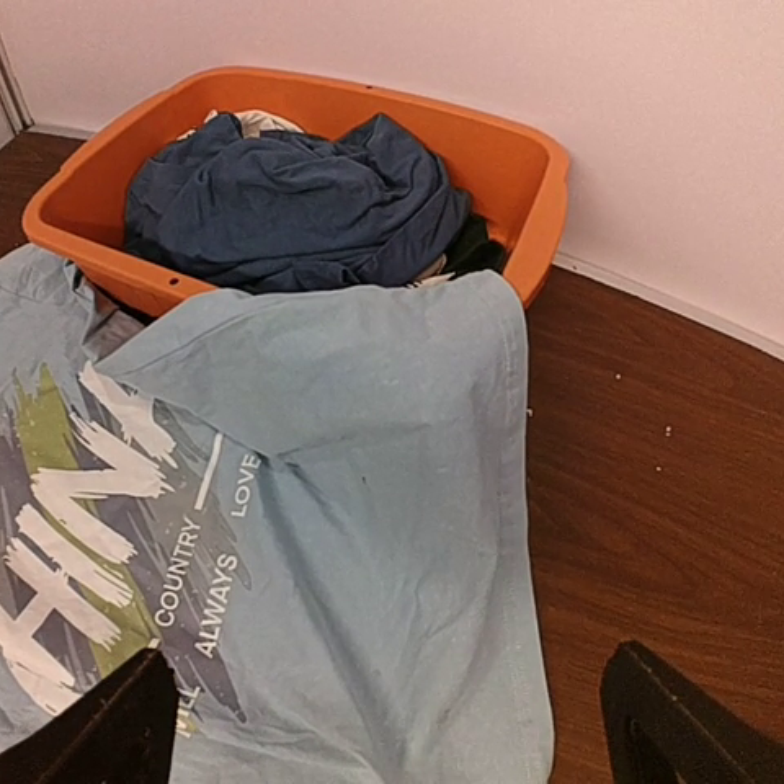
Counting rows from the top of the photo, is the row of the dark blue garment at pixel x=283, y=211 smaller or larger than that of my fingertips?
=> smaller
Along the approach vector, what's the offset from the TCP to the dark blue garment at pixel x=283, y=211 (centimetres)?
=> 35.9
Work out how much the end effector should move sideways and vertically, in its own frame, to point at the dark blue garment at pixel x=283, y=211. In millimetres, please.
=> 76 left, 49 up
